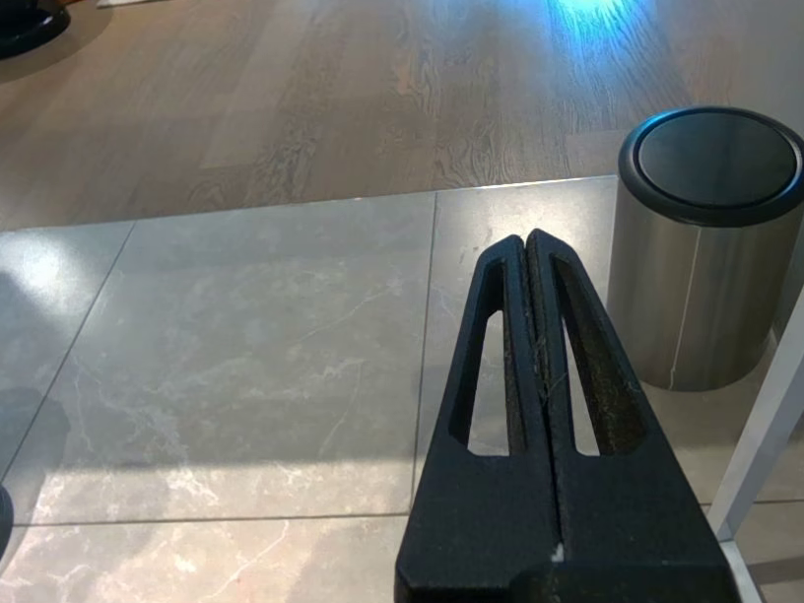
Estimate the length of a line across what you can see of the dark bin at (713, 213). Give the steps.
True size ≈ 35.1 cm
Edges: (698, 390), (722, 108)
Size in the image = √((722 − 698)² + (390 − 108)²) = 283 px
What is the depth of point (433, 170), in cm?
118.3
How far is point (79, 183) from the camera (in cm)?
129.5
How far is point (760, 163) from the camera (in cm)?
67.2
